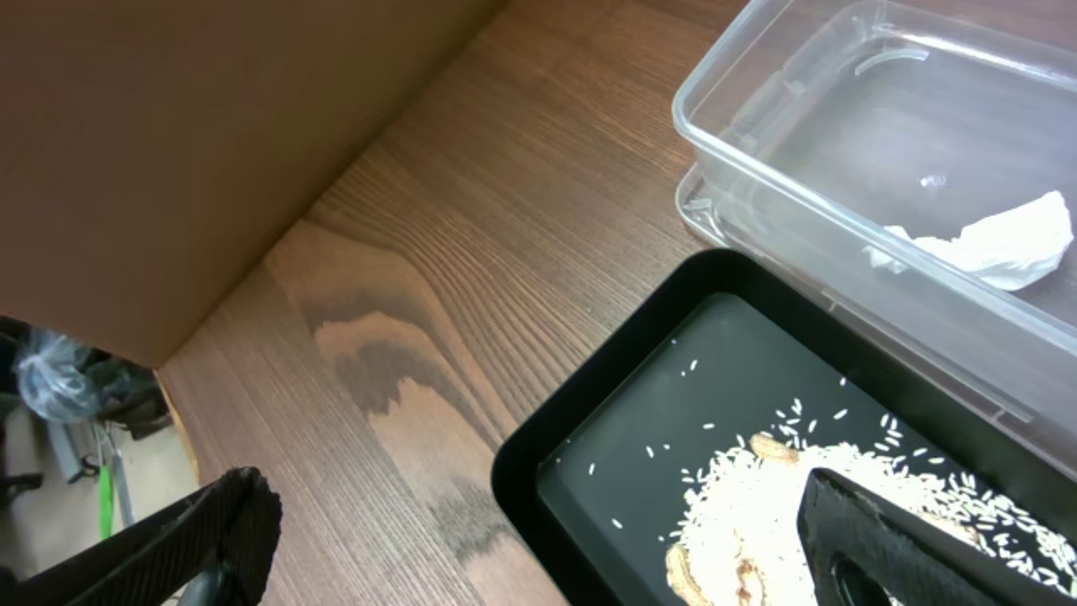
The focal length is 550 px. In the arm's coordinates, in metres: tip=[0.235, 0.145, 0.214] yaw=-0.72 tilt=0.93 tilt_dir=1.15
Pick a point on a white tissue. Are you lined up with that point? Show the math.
White tissue: at (1007, 249)
Spot straight below the gripper: (693, 531)
Error right in the picture ≈ 0.158 m
Error up in the picture ≈ 0.117 m
Picture right, in the arm's axes = (cos(yaw), sin(yaw)) = (cos(-0.72), sin(-0.72)) = (0.752, -0.659)
Picture up, in the arm's axes = (-sin(yaw), cos(yaw)) = (0.659, 0.752)
Move = error right · picture right + error up · picture up = 0.158 · (0.752, -0.659) + 0.117 · (0.659, 0.752) = (0.196, -0.016) m
New position = tip + move = (0.235, 0.145) + (0.196, -0.016) = (0.431, 0.129) m
Distance to move = √(0.196² + (-0.016)²) = 0.197 m
Lined up (within 0.02 m)? 0.197 ≥ 0.02, so no
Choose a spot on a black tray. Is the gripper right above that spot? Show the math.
Black tray: at (727, 318)
Spot straight below the gripper: (693, 531)
Error right in the picture ≈ 0.032 m
Error up in the picture ≈ 0.114 m
Picture right, in the arm's axes = (cos(yaw), sin(yaw)) = (cos(-0.72), sin(-0.72)) = (0.752, -0.659)
Picture up, in the arm's axes = (-sin(yaw), cos(yaw)) = (0.659, 0.752)
Move = error right · picture right + error up · picture up = 0.032 · (0.752, -0.659) + 0.114 · (0.659, 0.752) = (0.099, 0.065) m
New position = tip + move = (0.235, 0.145) + (0.099, 0.065) = (0.334, 0.210) m
Distance to move = √(0.099² + 0.065²) = 0.118 m
Lined up (within 0.02 m)? 0.118 ≥ 0.02, so no
